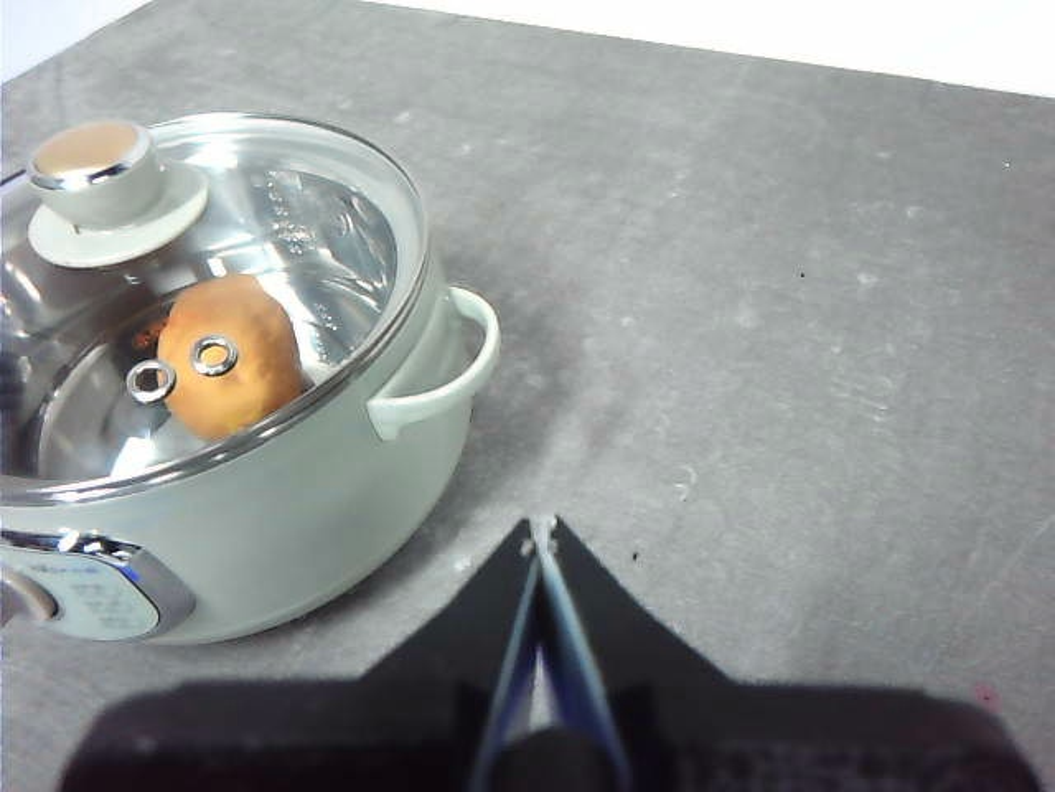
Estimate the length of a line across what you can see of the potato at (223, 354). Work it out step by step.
Real size ≈ 5.8 cm
Edge pixels: (175, 379), (290, 321)
Size in pixels = √((290 - 175)² + (379 - 321)²) = 129 px
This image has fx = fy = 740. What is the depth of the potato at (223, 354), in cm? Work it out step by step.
Distance from the camera = focal length · real size / size in pixels = 740 · 5.8 / 129 = 33.3 cm
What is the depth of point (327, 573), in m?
0.32
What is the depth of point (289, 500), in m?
0.28
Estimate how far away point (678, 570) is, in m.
0.36
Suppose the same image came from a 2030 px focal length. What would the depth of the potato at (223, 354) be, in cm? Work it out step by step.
Distance from the camera = focal length · real size / size in pixels = 2030 · 5.8 / 129 = 91.3 cm
